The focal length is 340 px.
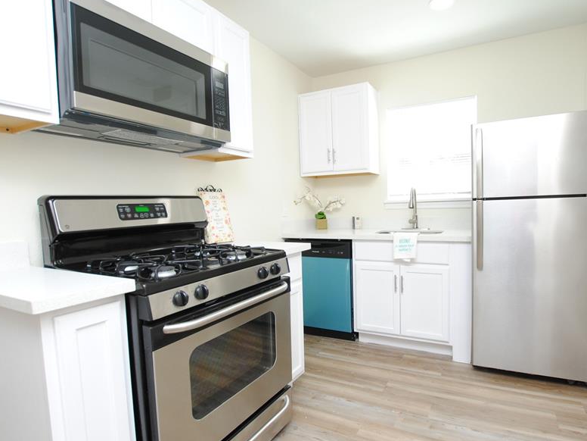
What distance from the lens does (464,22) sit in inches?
99.0

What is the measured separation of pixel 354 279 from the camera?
9.19 ft

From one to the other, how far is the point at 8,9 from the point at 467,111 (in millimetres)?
3090

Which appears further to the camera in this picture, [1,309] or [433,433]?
[433,433]

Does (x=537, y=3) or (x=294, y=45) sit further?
(x=294, y=45)

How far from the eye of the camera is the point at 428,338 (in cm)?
251

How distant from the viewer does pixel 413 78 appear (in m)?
3.16

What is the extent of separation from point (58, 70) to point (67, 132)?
0.33 meters

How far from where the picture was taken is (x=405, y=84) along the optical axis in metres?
3.20

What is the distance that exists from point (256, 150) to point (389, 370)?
196cm

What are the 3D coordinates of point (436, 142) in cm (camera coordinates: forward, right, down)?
(314, 136, -74)

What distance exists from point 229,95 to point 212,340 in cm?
138

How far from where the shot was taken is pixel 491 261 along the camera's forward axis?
7.05ft

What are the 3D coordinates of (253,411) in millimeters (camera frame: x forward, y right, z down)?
(1548, -175, 866)

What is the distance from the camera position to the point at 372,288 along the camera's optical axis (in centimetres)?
273

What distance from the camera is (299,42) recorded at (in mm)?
2874

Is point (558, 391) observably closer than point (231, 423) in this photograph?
No

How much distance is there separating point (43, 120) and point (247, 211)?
1.53m

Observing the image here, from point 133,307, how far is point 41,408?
0.33 metres

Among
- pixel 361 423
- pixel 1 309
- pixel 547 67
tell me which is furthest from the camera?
pixel 547 67

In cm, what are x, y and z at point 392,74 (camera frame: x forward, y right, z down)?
(326, 97, -140)

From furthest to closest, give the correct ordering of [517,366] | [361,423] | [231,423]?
[517,366]
[361,423]
[231,423]

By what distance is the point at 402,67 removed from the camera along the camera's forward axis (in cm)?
321
